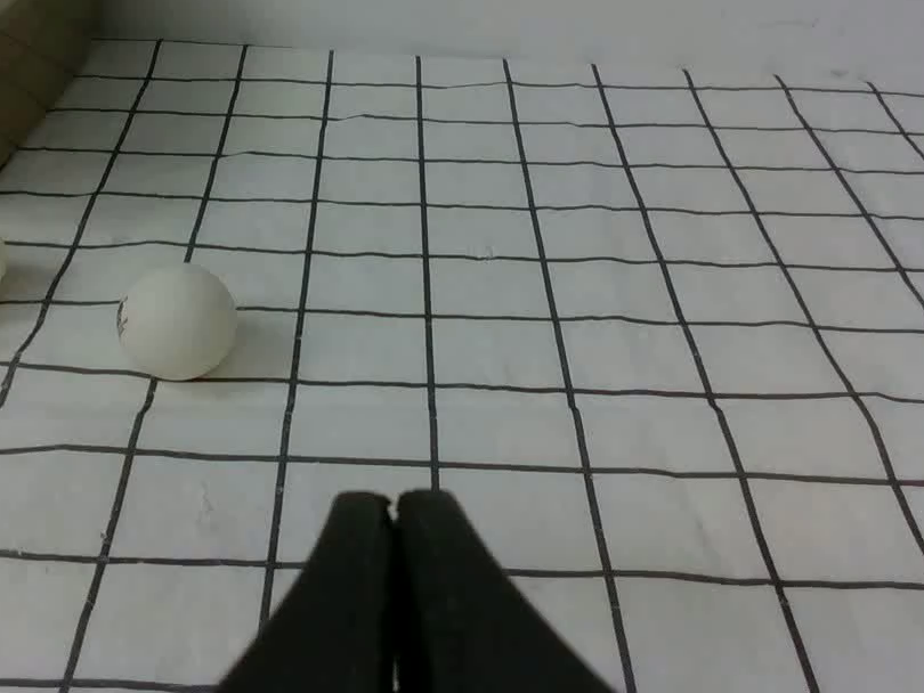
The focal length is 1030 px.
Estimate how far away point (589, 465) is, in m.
0.328
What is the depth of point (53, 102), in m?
0.519
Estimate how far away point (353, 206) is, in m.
0.453
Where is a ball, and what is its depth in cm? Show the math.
Location: (178, 307)
Endpoints: (123, 349), (231, 296)
Size in the image = √((231 - 123)² + (349 - 296)²) = 120 px
True size ≈ 4.0 cm
Depth = focal length × true size / size in the image = 1030 × 4.0 / 120 = 34.3 cm
